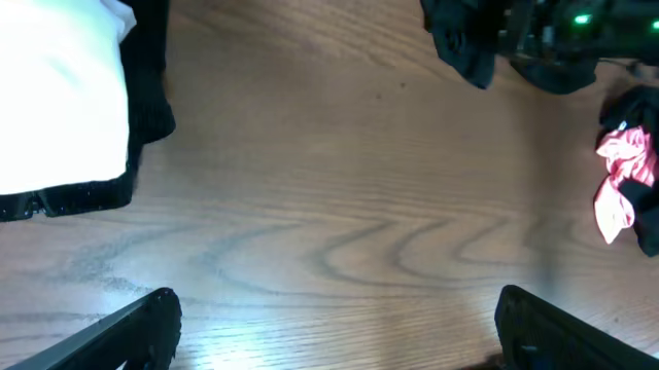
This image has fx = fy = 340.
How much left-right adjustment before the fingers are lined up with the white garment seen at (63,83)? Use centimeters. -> left: 15.0 cm
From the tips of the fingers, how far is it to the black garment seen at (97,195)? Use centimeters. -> 23.9 cm
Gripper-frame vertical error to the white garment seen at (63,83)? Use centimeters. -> up: 4.2 cm
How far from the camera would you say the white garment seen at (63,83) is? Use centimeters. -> 18.5 cm
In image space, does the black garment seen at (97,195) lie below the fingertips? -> no
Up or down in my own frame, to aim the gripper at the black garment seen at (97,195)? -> down
